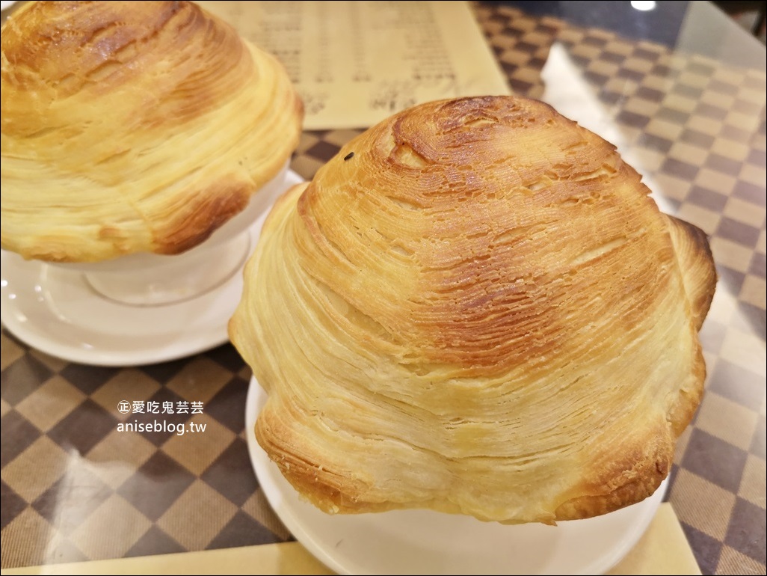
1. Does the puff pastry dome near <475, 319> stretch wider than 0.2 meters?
Nope
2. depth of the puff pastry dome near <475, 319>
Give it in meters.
0.194 meters
